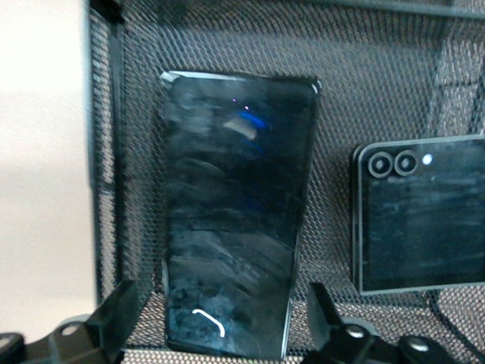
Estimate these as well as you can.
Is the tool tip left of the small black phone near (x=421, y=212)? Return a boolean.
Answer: true
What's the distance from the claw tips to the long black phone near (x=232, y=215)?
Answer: 43 mm
